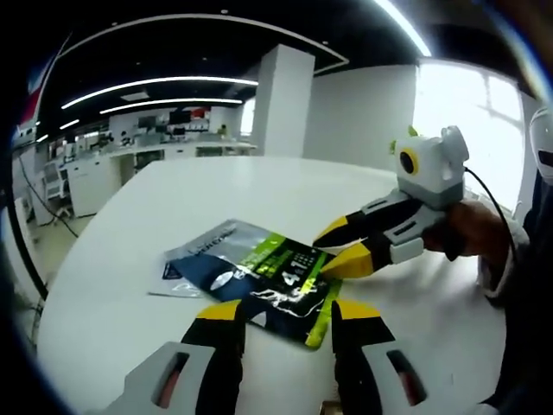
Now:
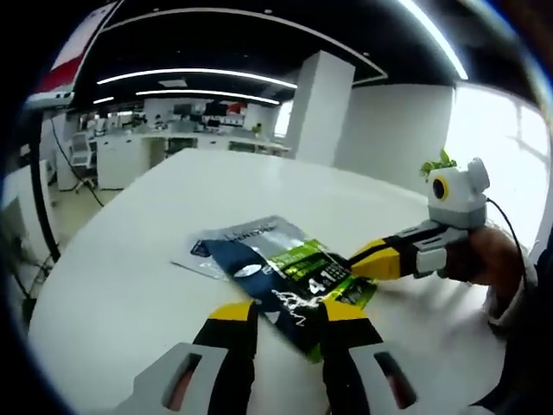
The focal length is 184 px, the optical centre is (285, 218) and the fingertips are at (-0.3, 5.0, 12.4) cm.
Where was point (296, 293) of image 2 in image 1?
[274, 289]
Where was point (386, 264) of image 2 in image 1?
[358, 263]
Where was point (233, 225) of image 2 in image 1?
[194, 238]
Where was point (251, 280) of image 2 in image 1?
[227, 289]
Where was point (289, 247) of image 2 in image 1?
[253, 246]
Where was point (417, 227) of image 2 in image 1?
[385, 199]
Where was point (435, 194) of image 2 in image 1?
[403, 166]
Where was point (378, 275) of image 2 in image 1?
[352, 274]
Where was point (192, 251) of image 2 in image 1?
[163, 276]
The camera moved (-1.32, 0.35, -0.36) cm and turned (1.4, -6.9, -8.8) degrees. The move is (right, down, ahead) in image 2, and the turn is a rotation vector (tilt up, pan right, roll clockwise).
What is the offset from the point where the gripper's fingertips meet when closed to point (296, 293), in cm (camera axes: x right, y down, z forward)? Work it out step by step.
In image 1: (274, 289)
Lens distortion: too large to triangulate
Depth by eye: about 13.4 cm
Right of the camera: about 0.9 cm
Down from the camera: about 5.8 cm
From the fingertips = (right, down, depth) - fingertips = (0.9, 5.8, 13.4) - (-0.3, 5.0, 12.4) = (1.2, 0.8, 1.0) cm
Between the fingers? maybe
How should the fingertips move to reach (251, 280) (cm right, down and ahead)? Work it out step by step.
In image 1: (227, 289)
Lens distortion: too large to triangulate
Depth by eye: about 13.9 cm
Right of the camera: about -2.6 cm
Down from the camera: about 5.0 cm
From the fingertips = (right, down, depth) - fingertips = (-2.6, 5.0, 13.9) - (-0.3, 5.0, 12.4) = (-2.3, 0.0, 1.5) cm
Between the fingers? maybe
